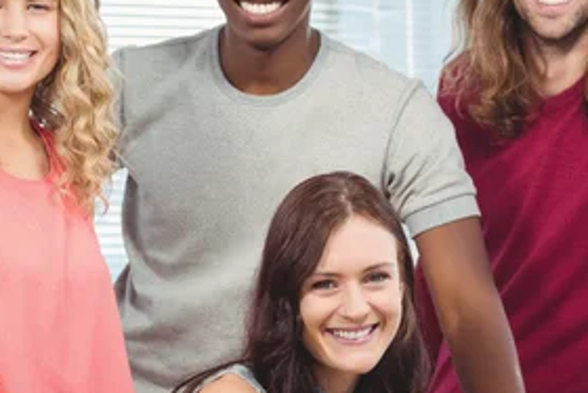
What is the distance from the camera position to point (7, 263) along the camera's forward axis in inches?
83.1

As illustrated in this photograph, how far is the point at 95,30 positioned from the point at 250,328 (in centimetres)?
46

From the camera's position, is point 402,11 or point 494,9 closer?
point 494,9

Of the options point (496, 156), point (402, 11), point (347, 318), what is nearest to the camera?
point (347, 318)

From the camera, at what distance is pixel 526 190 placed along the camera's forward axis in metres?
2.56

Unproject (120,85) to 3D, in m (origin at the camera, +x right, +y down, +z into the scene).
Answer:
(-0.24, -0.16, 2.43)

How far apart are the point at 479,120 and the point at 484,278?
0.34 m

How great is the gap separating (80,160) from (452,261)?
52cm

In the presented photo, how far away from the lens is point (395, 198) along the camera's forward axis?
7.78ft

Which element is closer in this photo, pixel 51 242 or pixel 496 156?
pixel 51 242

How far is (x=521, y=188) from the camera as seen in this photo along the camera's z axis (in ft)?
8.42

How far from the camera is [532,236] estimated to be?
2571 millimetres

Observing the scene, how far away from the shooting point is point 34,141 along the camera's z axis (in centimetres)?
226

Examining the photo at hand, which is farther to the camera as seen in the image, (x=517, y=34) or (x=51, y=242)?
(x=517, y=34)

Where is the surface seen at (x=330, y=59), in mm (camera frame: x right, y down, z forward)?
(52, -191, 2414)

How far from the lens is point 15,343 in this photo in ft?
6.90

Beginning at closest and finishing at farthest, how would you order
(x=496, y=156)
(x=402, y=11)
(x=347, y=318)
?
1. (x=347, y=318)
2. (x=496, y=156)
3. (x=402, y=11)

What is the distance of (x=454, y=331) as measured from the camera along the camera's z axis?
90.8 inches

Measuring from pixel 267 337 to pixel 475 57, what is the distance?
0.74m

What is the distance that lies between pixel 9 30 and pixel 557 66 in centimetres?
86

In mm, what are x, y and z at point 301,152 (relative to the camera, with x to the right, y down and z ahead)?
(10, -60, 2350)

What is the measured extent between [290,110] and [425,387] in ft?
1.40

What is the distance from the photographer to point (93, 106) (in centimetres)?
223
